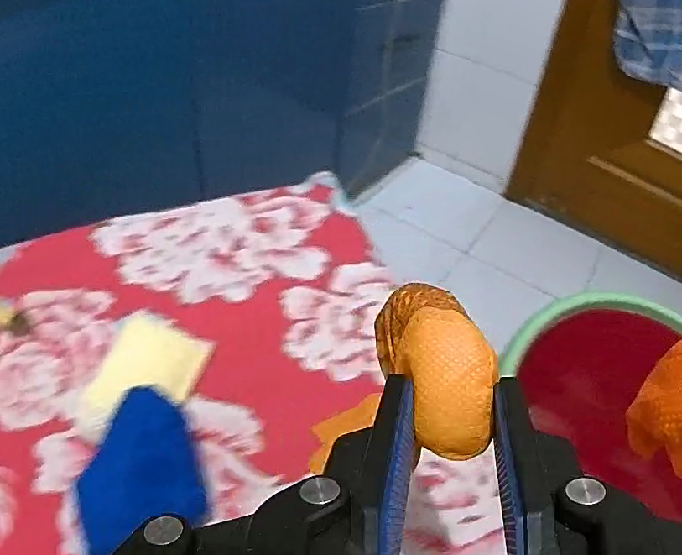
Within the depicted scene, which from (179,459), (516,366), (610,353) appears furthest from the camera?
(610,353)

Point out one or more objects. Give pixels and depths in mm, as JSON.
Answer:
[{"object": "crumpled orange textured rubber glove", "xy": [441, 379], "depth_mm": 116}, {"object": "pale yellow sponge", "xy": [146, 362], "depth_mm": 279}, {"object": "tabletop", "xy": [268, 270], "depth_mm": 363}]

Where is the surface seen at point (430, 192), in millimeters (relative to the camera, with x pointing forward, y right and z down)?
(1386, 242, -231)

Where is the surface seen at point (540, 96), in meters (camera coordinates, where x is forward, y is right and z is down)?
(1.155, 0.480, -0.450)

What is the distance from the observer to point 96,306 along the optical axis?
32.8 cm

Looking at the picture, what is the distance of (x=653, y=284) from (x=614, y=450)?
0.913 metres

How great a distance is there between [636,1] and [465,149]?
644mm

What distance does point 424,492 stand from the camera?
25.2 cm

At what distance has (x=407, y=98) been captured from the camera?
4.187 ft

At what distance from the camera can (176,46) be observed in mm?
637

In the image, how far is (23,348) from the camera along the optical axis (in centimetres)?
29.8

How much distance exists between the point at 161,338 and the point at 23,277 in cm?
15.1

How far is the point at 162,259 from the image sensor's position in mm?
364

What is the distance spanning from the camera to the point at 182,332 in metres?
0.319

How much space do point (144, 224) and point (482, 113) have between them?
44.35 inches

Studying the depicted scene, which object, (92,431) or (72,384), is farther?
(72,384)

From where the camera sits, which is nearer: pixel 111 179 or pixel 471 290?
pixel 111 179

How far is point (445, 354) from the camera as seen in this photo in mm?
119
